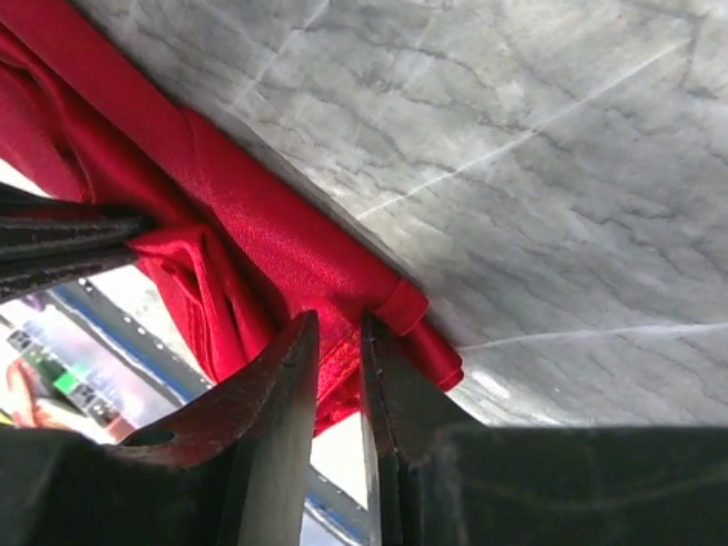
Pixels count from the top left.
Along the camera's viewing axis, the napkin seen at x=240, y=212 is 13.6 cm out.
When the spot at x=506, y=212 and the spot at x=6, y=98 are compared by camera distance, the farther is the spot at x=6, y=98.
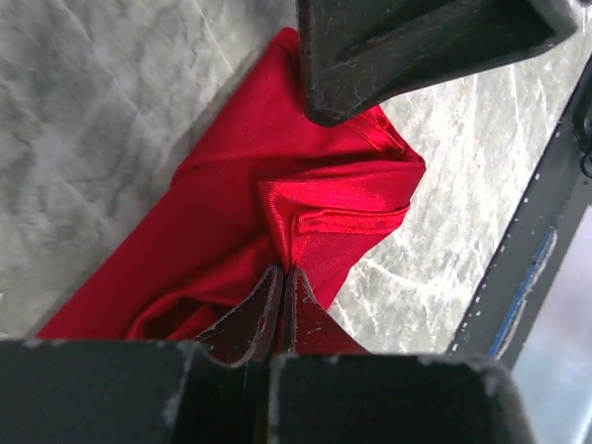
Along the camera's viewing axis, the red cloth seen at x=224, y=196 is 13.6 cm out.
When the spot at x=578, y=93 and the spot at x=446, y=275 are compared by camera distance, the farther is the spot at x=578, y=93.
